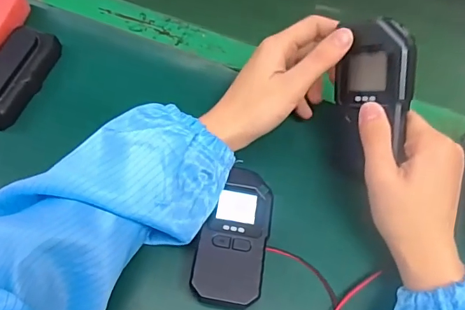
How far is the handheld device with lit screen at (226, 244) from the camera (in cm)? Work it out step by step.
Opposite edges: (245, 168), (222, 306)
Physical span ≈ 11.4 cm
Apparent span = √((245 − 222)² + (306 − 168)²) = 140 px
Focal length ≈ 430 px
Distance = focal length × physical span ÷ apparent span = 430 × 11.4 ÷ 140 = 35.0 cm
